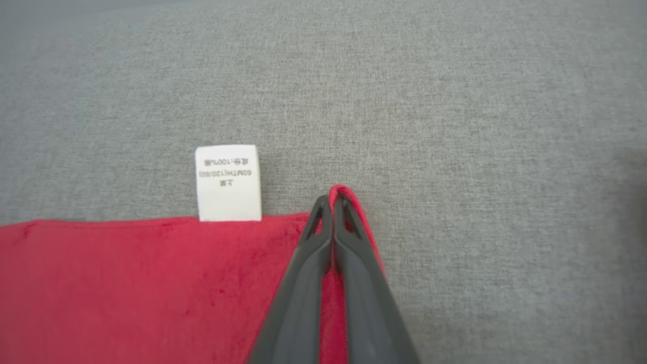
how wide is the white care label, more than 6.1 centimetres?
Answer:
no
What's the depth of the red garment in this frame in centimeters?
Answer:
around 10.0 centimetres
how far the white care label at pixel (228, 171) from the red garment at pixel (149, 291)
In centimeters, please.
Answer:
around 6.0 centimetres
